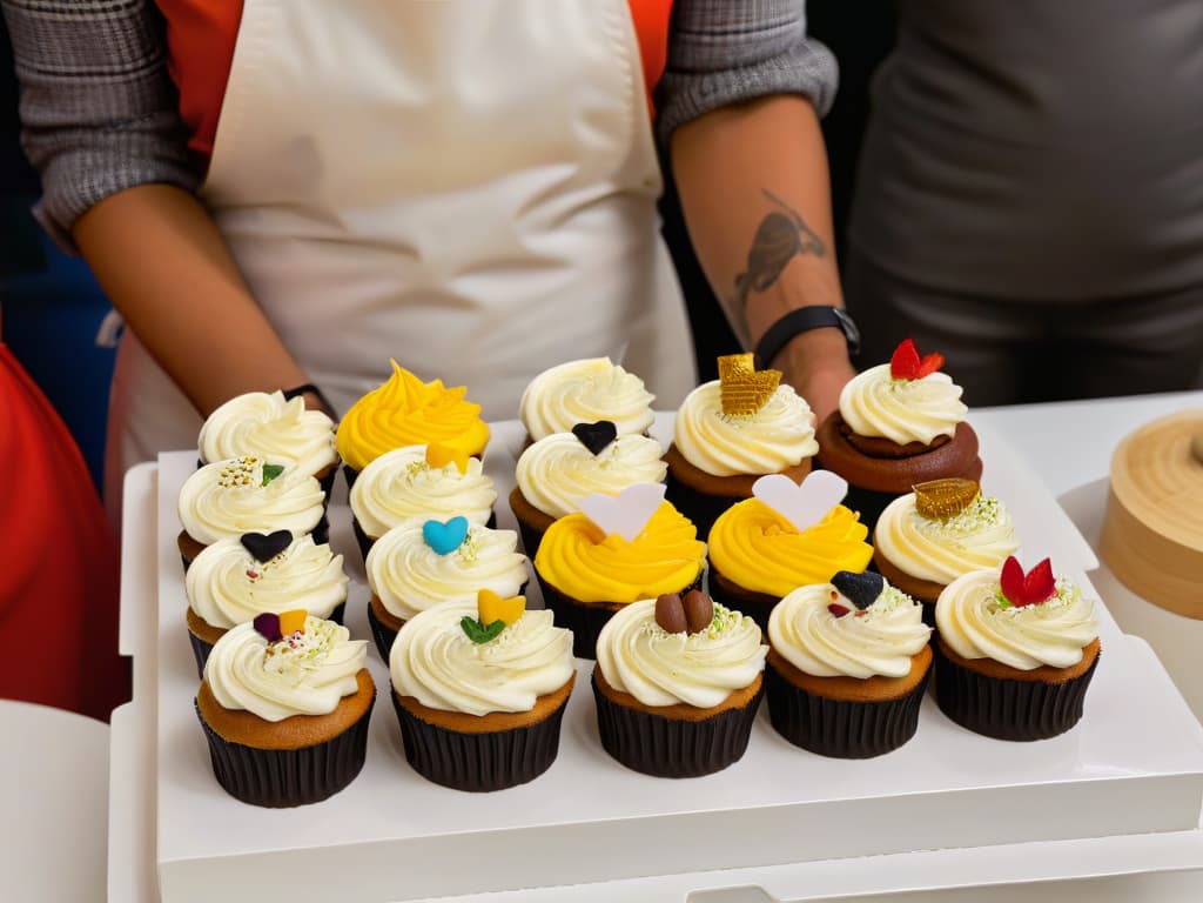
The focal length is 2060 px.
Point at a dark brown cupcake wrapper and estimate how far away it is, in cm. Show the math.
Position in the image: (288, 766)
Edge pixels: (213, 773), (362, 761)
Span in pixels = sqrt((362 - 213)**2 + (773 - 761)**2) = 149 px
Physical span ~ 5.8 cm
Distance = focal length * physical span / span in pixels = 2060 * 5.8 / 149 = 80.2 cm
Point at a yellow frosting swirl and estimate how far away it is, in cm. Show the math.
Position in the image: (620, 557)
Edge pixels: (535, 563), (705, 553)
Span in pixels = sqrt((705 - 535)**2 + (563 - 553)**2) = 170 px
Physical span ~ 7.4 cm
Distance = focal length * physical span / span in pixels = 2060 * 7.4 / 170 = 89.7 cm
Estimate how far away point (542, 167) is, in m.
1.099
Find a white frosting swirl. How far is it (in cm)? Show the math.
Position in the image: (481, 664)
Edge pixels: (389, 662), (573, 664)
Span in pixels = sqrt((573 - 389)**2 + (664 - 662)**2) = 184 px
Physical span ~ 7.4 cm
Distance = focal length * physical span / span in pixels = 2060 * 7.4 / 184 = 82.8 cm
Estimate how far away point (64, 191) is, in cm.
107.5
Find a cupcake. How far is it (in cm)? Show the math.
Position in the image: (286, 709)
Edge pixels: (276, 805), (295, 613)
Span in pixels = sqrt((295 - 276)**2 + (805 - 613)**2) = 193 px
Physical span ~ 7.7 cm
Distance = focal length * physical span / span in pixels = 2060 * 7.7 / 193 = 82.2 cm
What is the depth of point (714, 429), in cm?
97.4
